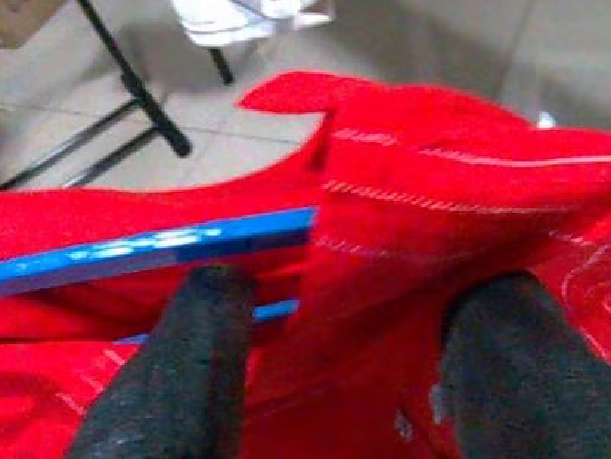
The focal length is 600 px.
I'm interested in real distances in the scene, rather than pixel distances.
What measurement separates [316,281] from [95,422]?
0.034 metres

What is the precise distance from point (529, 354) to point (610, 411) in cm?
1.0

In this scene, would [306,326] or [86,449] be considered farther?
[306,326]

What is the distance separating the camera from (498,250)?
0.079 m

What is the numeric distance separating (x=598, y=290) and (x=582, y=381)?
36 mm

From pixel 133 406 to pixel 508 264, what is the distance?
52 millimetres

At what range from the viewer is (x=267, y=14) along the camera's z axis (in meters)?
0.367

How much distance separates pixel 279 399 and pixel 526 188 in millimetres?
67

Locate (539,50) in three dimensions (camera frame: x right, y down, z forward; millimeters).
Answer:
(424, -323, 1075)

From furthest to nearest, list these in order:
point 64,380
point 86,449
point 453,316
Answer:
point 64,380, point 453,316, point 86,449

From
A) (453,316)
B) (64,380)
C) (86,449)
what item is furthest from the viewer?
(64,380)

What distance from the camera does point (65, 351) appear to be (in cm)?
12.6

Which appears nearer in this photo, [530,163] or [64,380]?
[530,163]

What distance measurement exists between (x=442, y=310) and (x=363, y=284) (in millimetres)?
15

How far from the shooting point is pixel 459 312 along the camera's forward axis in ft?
0.266

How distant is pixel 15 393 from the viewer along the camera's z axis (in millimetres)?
133

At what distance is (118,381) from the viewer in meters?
0.068

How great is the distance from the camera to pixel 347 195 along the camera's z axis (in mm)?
74

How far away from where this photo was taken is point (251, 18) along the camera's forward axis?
1.451 feet

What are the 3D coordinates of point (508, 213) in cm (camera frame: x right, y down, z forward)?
(2.5, -0.2, 7.4)

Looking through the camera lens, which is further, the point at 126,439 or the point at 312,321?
the point at 312,321

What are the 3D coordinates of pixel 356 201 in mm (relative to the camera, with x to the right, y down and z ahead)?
(6, -3, 74)

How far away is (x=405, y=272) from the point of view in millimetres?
80
